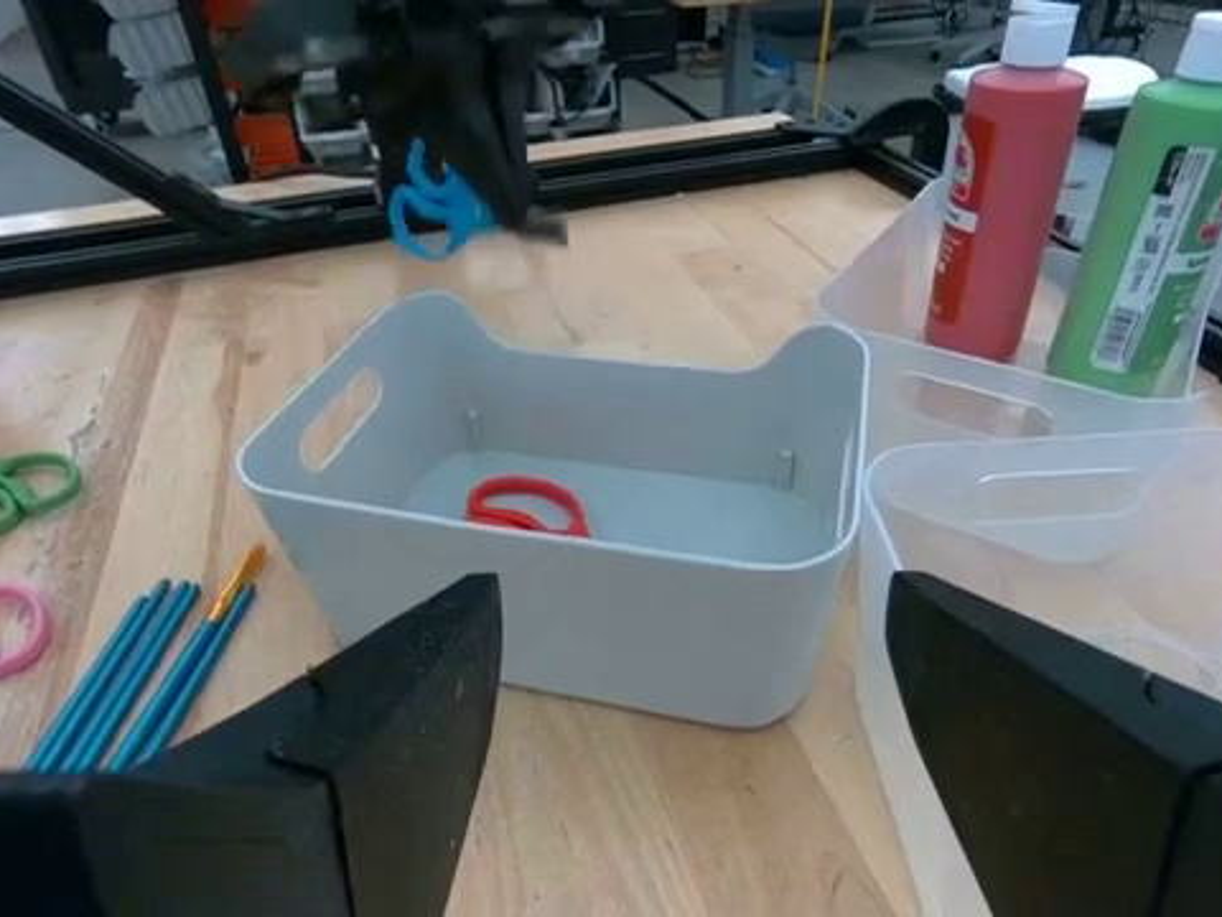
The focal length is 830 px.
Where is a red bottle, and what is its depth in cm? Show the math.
Position in the image: (1024, 100)
Endpoints: (951, 162), (1059, 190)
Size in pixels = sqrt((1059 - 951)**2 + (190 - 162)**2) = 112 px
Physical size ~ 4.9 cm
Depth = focal length * physical size / size in pixels = 830 * 4.9 / 112 = 36.3 cm
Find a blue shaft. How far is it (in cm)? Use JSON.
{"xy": [75, 714], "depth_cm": 27.8}
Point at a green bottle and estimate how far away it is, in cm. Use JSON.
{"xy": [1200, 115], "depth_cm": 31.8}
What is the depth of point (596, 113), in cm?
210.7
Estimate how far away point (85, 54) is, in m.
2.951
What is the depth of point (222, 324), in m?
0.512
